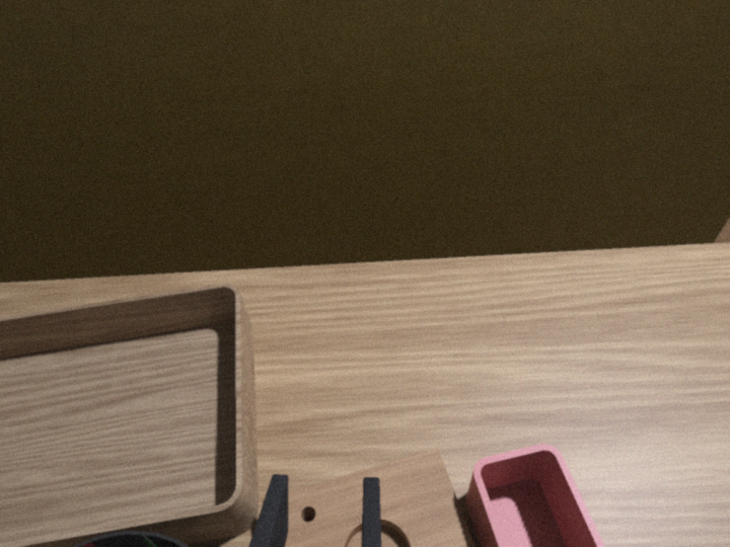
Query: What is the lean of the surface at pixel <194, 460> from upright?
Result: About 90 degrees.
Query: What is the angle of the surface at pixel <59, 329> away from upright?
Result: About 0 degrees.
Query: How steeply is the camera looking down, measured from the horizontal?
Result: About 50 degrees.
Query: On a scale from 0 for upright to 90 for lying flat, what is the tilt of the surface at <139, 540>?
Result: About 3 degrees.
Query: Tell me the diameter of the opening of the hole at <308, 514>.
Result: About 10 mm.
